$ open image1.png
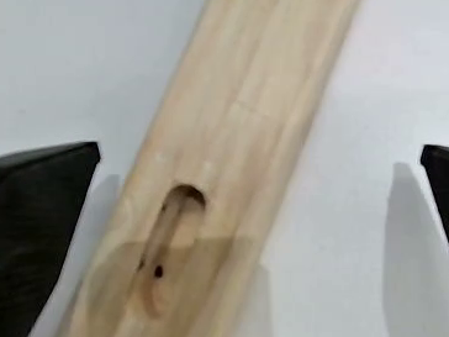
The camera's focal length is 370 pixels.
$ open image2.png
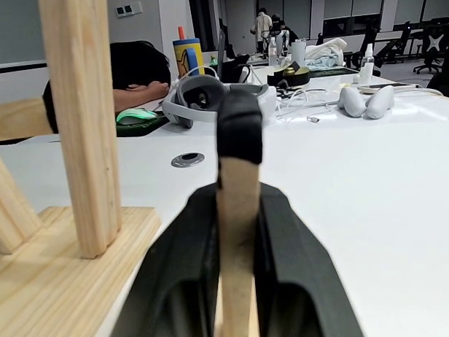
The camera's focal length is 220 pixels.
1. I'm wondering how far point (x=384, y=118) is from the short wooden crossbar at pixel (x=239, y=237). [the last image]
469 millimeters
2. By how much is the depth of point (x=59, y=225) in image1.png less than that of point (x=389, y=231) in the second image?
100 millimeters
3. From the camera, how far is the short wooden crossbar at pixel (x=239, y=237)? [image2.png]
69 millimeters
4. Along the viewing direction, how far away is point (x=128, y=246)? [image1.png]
96 millimeters
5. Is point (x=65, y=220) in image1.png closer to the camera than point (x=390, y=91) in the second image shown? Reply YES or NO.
YES
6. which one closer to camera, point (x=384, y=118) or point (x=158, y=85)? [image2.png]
Point (x=384, y=118)
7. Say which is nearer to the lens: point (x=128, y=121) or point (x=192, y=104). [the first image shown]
Point (x=192, y=104)
